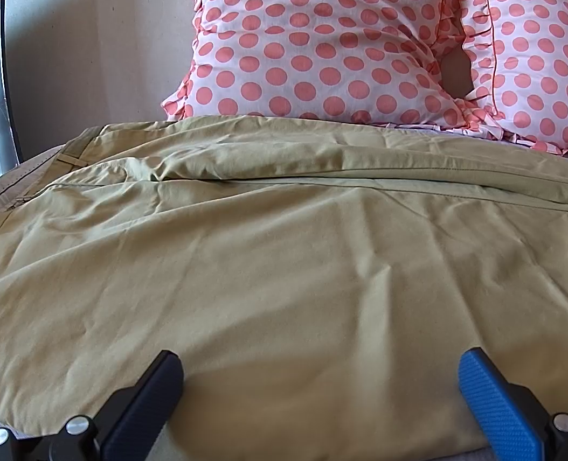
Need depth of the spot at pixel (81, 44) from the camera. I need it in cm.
It's 59.3 cm away.
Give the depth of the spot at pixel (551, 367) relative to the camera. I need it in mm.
Around 91 mm.
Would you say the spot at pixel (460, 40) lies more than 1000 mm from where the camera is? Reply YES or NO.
NO
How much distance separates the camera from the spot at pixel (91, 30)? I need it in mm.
Roughly 576 mm.
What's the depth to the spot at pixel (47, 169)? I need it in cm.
Maybe 34.5 cm.
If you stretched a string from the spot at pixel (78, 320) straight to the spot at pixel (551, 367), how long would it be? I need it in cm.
It comes to 21.1 cm.
